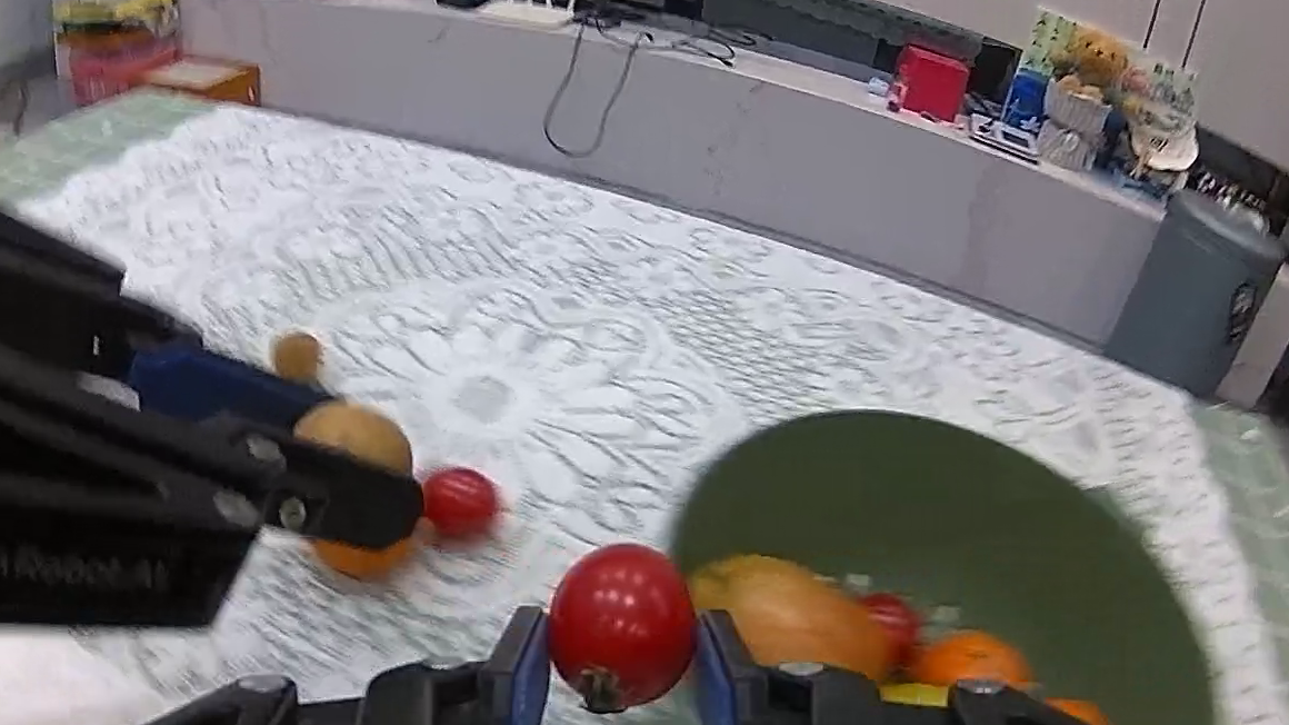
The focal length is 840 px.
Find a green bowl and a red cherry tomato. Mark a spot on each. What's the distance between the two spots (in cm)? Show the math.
Green bowl: pixel (942, 514), depth ≈ 32.1 cm
Red cherry tomato: pixel (621, 608), depth ≈ 14.3 cm
Gap across the image ≈ 13.0 cm
Depth gap = 32.1 − 14.3 = 17.8 cm
Distance = √(gap across the image² + depth gap²) = √(13.0² + 17.8²) = 22.0 cm
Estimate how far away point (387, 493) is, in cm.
16.2
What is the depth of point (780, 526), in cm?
30.9
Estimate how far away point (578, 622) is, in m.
0.14
